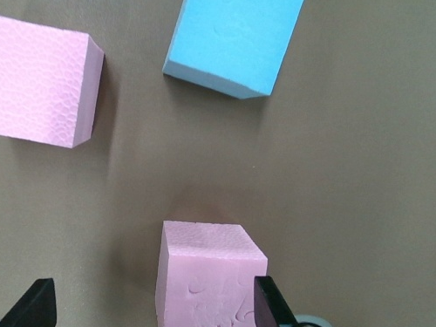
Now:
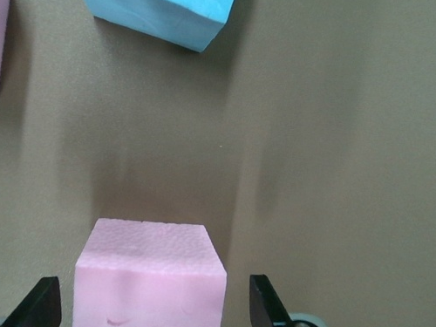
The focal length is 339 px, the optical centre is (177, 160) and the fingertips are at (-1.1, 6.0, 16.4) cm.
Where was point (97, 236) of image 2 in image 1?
[171, 234]
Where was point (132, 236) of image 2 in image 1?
[195, 234]
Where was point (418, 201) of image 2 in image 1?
[399, 206]
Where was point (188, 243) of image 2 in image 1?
[234, 238]
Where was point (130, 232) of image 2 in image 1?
[191, 230]
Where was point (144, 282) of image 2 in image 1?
[213, 265]
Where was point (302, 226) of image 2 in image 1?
[313, 225]
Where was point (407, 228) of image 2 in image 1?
[391, 226]
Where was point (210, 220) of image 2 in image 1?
[244, 221]
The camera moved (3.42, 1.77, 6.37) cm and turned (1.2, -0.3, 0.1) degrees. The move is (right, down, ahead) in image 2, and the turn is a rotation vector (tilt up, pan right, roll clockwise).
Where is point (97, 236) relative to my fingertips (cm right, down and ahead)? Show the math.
Match in image 1: (171, 234)
Lens distortion: small
With the camera's turn undone = (171, 234) rotated by (-1.2, 0.3, -0.1) degrees = (173, 241)
Shift in x = 173 - 97 = 76 px
Pixels from centre = 173 - 177 = -4 px
Depth = (focal length * move right - pixels from centre * move ahead) / shift = (339 * 3.42 - (-4) * 6.37) / 76 = (1159.38 - (-25.48)) / 76 = 1184.86 / 76 = 15.6 cm
Right of the camera = (x - centre x) * depth / focal length = (97 - 177) * 15.6 / 339 = -3.7 cm
Down from the camera = (y - centre y) * depth / focal length = (236 - 160) * 15.6 / 339 = 3.5 cm
Offset = (right, down, depth) - fingertips = (-3.7, 3.5, 15.6) - (-1.1, 6.0, 16.4) = (-2.6, -2.5, -0.8) cm
If I closed now, would that point be between the fingertips? no
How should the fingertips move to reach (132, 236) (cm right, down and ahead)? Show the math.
Match in image 1: (195, 234)
Lens distortion: small
With the camera's turn undone = (195, 234) rotated by (-1.2, 0.3, -0.1) degrees = (197, 241)
Shift in x = 197 - 132 = 65 px
Pixels from centre = 197 - 177 = 20 px
Depth = (focal length * move right - pixels from centre * move ahead) / shift = (339 * 3.42 - 20 * 6.37) / 65 = (1159.38 - 127.4) / 65 = 1031.98 / 65 = 15.9 cm
Right of the camera = (x - centre x) * depth / focal length = (132 - 177) * 15.9 / 339 = -2.1 cm
Down from the camera = (y - centre y) * depth / focal length = (236 - 160) * 15.9 / 339 = 3.6 cm
Offset = (right, down, depth) - fingertips = (-2.1, 3.6, 15.9) - (-1.1, 6.0, 16.4) = (-1.0, -2.4, -0.5) cm
If I closed now, would that point be between the fingertips? no
